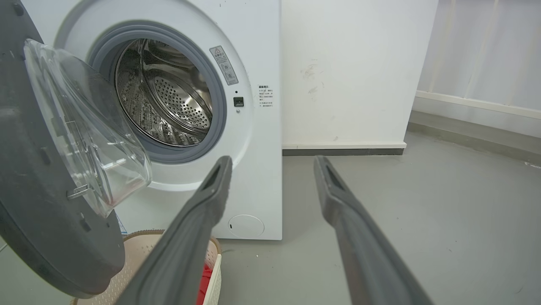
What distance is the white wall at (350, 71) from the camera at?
0.968 meters
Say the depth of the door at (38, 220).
0.173 meters
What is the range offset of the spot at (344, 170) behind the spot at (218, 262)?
0.578 meters
